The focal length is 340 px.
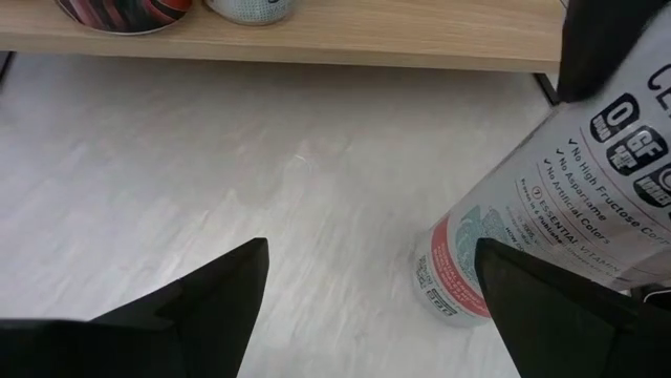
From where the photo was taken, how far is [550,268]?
0.267 ft

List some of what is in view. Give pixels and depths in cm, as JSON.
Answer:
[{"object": "can", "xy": [524, 231], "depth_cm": 10.7}]

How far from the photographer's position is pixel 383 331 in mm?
175

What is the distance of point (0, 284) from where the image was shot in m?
0.153

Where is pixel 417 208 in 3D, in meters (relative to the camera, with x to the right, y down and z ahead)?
(0.050, 0.010, 0.213)

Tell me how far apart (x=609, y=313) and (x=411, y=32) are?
20.5cm

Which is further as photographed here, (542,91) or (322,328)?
(542,91)

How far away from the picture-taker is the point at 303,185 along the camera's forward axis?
0.674 feet

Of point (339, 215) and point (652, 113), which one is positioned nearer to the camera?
point (652, 113)

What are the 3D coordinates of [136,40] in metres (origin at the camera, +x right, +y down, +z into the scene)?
(-0.103, -0.077, 0.171)

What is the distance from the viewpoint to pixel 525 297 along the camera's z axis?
0.081m

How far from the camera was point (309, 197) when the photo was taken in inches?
7.97

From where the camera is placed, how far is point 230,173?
0.656ft

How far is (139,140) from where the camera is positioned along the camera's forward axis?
0.199 metres

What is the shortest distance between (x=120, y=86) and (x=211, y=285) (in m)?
0.200

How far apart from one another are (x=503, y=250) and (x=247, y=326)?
0.238 ft

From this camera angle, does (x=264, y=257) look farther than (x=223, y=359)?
Yes

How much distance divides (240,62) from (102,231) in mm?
142
